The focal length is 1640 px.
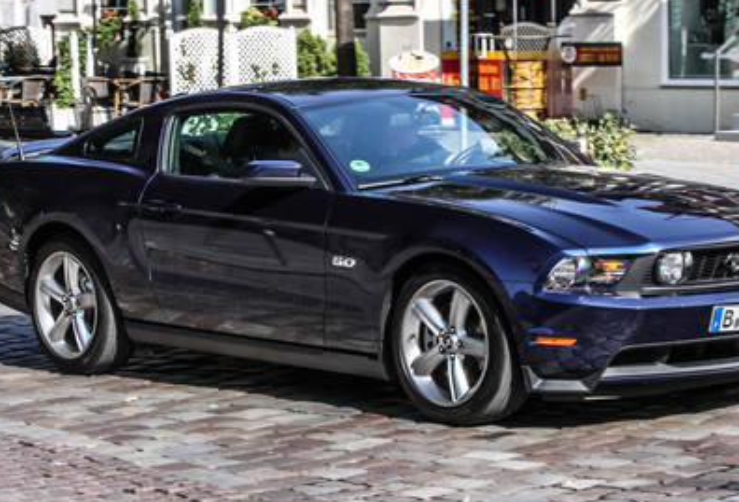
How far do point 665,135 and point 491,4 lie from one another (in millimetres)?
4702

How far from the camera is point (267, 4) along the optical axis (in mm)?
32788

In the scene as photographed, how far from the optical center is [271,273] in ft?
25.4

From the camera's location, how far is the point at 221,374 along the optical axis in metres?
8.87

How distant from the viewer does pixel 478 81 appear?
25.4m

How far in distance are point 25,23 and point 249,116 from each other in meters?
31.5

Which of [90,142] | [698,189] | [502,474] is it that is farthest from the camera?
[90,142]

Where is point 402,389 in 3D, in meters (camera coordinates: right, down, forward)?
(0.15, 0.63, 7.43)

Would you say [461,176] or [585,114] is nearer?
[461,176]

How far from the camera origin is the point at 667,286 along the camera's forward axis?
669 cm

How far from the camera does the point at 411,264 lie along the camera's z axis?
718 centimetres

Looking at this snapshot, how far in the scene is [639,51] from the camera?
25011 mm

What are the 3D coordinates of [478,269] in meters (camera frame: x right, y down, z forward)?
(0.45, 0.08, 6.81)

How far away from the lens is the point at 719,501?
18.8ft

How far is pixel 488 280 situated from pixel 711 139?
17147 millimetres

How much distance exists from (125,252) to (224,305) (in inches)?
31.8

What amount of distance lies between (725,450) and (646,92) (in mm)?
18960

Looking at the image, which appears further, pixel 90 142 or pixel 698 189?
pixel 90 142

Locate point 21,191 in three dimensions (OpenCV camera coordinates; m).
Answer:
(-1.93, -0.33, 9.22)

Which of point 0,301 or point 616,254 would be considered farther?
point 0,301

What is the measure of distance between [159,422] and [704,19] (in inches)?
719

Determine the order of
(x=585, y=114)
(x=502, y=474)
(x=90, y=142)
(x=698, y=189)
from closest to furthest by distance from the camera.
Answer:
(x=502, y=474) → (x=698, y=189) → (x=90, y=142) → (x=585, y=114)

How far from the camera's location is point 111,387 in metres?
8.63
